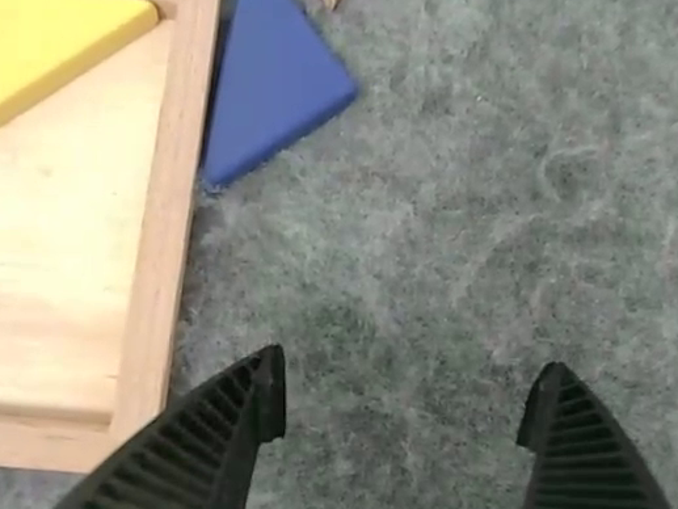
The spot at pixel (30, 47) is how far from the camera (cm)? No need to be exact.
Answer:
Roughly 14 cm
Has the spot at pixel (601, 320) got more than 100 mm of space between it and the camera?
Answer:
Yes
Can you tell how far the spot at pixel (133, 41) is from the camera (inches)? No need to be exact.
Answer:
Roughly 6 in
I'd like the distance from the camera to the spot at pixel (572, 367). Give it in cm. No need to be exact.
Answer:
Roughly 16 cm
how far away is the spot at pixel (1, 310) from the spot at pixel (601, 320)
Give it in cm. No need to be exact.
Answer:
Roughly 15 cm
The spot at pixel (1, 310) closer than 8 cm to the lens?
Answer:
No
